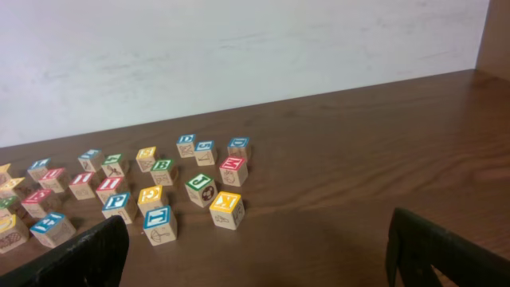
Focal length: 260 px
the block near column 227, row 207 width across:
4.2 centimetres.
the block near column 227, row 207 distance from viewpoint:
30.0 centimetres.
